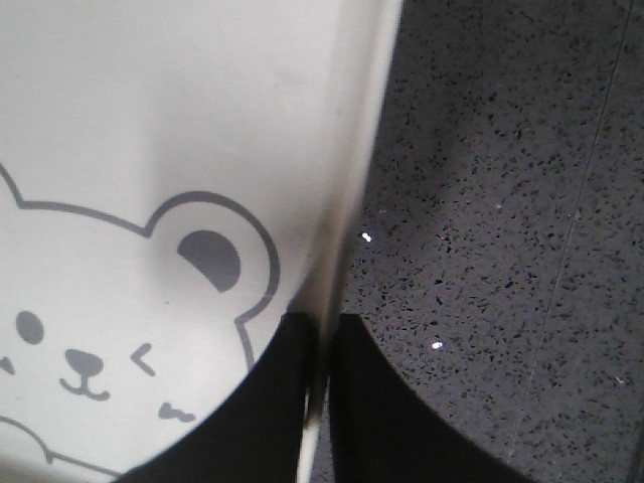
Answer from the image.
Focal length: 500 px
<question>Say the depth of pixel (341, 440). No need to be exact.</question>
<answer>89 millimetres</answer>
<question>Tell me the distance from the camera to pixel (518, 458). No need to be exact.</question>
<answer>236 millimetres</answer>
<question>how far away is pixel (102, 276) from the camera in this shot
No need to be exact.</question>
<answer>129 millimetres</answer>
<question>I'd like the distance from the camera to pixel (160, 304). No need to be exact.</question>
<answer>128 millimetres</answer>
<question>If I'm looking through this camera, how far away is pixel (53, 85)? No need to be exact.</question>
<answer>120 millimetres</answer>
<question>Determine whether pixel (309, 311) is positioned at a distance of less than 300 millimetres from the camera.</question>
<answer>yes</answer>
